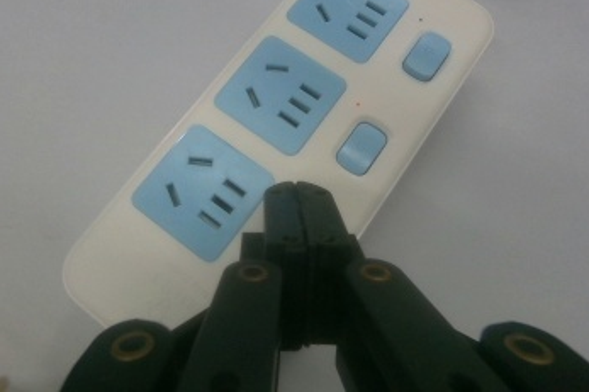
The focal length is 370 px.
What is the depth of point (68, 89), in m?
0.160
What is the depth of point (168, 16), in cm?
16.8
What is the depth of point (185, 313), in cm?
10.8
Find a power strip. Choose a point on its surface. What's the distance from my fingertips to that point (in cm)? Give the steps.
Where the fingertips would meet: pixel (289, 209), depth ≈ 11.2 cm
Power strip: pixel (319, 107), depth ≈ 12.4 cm
Ahead = object depth − fingertip depth = 12.4 − 11.2 = 1.2 cm
Right of the fingertips ≈ 1.1 cm
Down from the fingertips ≈ -3.4 cm
Distance = √(ahead² + right² + down²) = √(1.2² + 1.1² + (-3.4)²) = 3.8 cm
